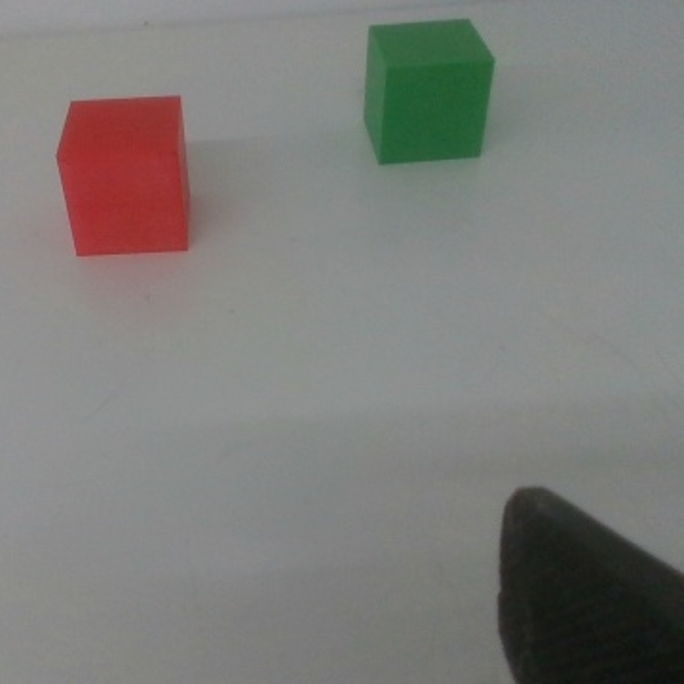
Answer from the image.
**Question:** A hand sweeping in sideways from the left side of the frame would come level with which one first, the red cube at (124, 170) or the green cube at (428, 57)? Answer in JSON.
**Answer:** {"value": "the red cube"}

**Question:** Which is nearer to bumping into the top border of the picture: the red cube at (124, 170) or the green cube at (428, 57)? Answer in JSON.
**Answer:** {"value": "the green cube"}

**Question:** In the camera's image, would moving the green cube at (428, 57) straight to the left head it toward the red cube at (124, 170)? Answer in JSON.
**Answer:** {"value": "yes"}

